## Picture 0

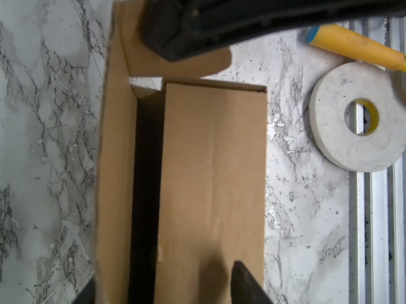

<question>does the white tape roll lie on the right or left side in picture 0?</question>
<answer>right</answer>
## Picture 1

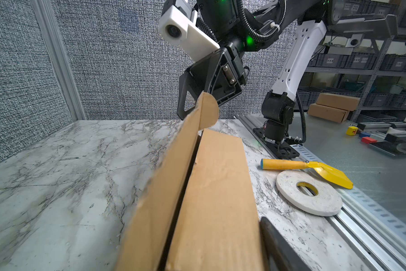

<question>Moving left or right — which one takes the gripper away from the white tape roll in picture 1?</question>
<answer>left</answer>
